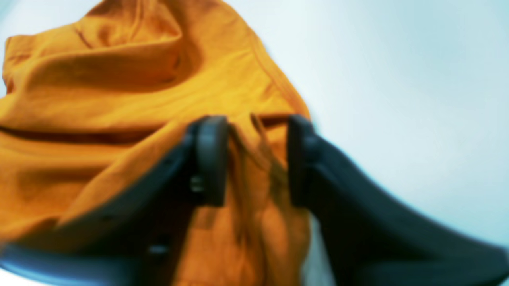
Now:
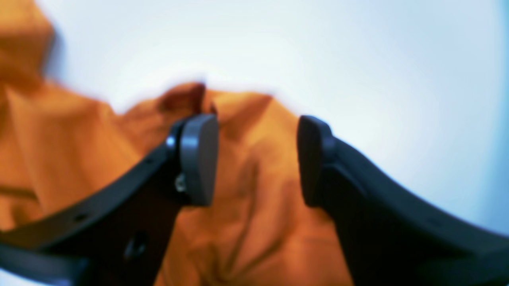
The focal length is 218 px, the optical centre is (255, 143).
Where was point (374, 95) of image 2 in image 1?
[434, 79]
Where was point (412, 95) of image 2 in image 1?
[480, 65]
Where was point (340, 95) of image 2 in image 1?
[394, 89]
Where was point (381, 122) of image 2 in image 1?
[454, 103]
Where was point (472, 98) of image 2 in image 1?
out of view
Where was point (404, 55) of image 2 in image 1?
[450, 31]
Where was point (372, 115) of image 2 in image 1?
[439, 99]
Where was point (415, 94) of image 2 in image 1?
[483, 64]
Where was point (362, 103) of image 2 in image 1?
[422, 90]
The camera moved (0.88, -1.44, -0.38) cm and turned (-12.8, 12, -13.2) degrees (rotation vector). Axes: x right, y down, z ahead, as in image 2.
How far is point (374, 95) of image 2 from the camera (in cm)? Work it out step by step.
Same point in image 1: (434, 79)
Lens distortion: small
Corrected for the turn = (434, 79) rotated by (12.8, -12, 13.2) degrees = (391, 72)
Parallax in y = 72 - 95 = -23 px
Pixels from centre = 72 - 143 = -71 px
Depth = (focal length * move down - pixels from centre * move ahead) / parallax = (218 * (-1.44) - (-71) * (-0.38)) / (-23) = (-313.92 - 26.98) / (-23) = -340.9 / (-23) = 14.8 cm
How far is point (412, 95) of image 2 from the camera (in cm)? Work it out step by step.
Same point in image 1: (480, 65)
Lens distortion: too large to triangulate
Depth: about 14.4 cm
